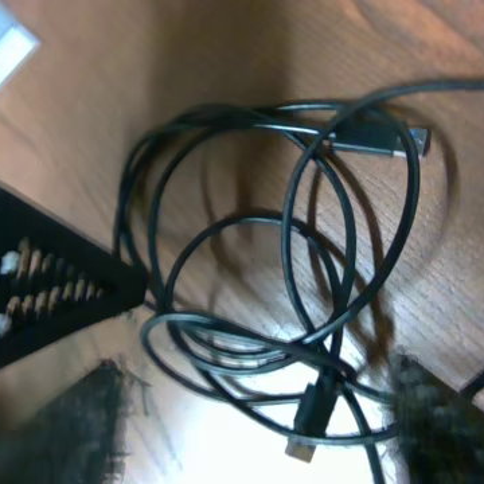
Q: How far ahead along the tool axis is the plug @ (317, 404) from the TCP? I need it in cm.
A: 6.2
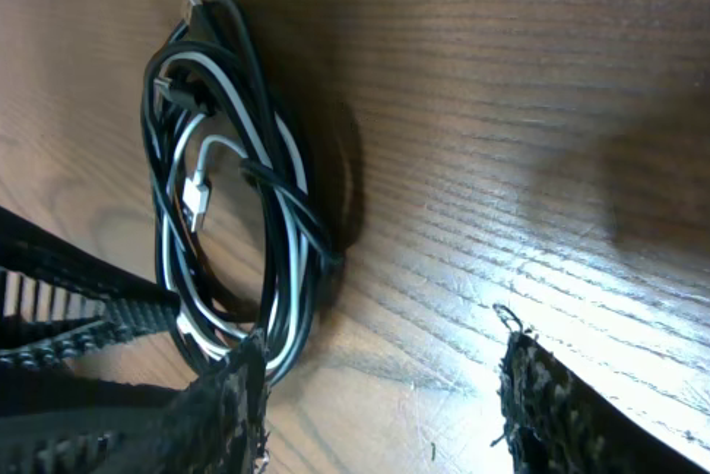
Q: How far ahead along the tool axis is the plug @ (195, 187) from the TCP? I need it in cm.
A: 13.7
